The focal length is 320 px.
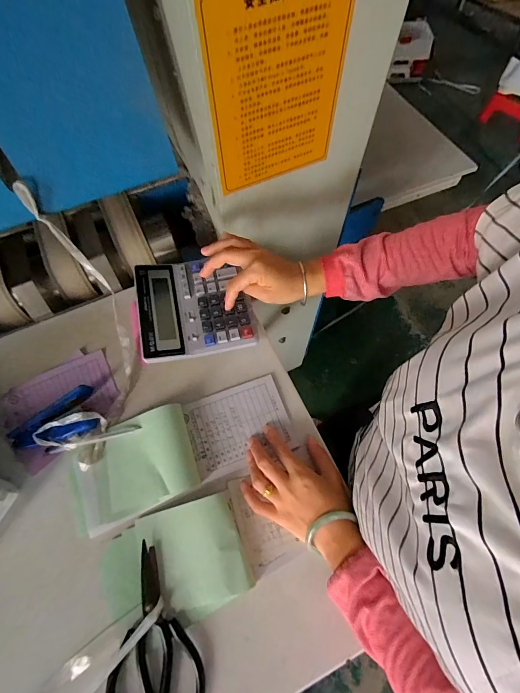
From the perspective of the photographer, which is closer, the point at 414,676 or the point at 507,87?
the point at 414,676

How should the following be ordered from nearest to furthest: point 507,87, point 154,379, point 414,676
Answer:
point 414,676, point 154,379, point 507,87

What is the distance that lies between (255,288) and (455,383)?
262 millimetres

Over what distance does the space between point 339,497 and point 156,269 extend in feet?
1.331

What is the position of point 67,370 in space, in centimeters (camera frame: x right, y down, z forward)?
(-28.1, 3.6, 46.8)

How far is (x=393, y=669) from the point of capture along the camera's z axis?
282mm

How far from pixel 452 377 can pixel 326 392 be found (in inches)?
44.67

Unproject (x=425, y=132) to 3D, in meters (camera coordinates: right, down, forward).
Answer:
(0.539, -0.696, 1.046)

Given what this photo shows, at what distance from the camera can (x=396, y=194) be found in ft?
3.026

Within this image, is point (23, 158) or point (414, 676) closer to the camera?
point (414, 676)

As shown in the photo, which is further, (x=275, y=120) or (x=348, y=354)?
(x=348, y=354)

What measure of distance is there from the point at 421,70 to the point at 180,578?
115.89 inches

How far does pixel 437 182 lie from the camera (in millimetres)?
958

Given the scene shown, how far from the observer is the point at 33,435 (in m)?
0.406

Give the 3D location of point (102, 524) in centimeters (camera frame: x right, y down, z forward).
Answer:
(-19.2, 21.7, 39.1)

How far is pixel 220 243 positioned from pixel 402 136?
951mm

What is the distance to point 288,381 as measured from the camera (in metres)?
0.468

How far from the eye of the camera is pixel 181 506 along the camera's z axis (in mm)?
390

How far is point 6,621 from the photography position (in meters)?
0.369

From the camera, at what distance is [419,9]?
193.9cm

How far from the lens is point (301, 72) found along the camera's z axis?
0.344 m

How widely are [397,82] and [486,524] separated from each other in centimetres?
277.2

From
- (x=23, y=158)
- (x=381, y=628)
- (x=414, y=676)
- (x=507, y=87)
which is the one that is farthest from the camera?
(x=507, y=87)
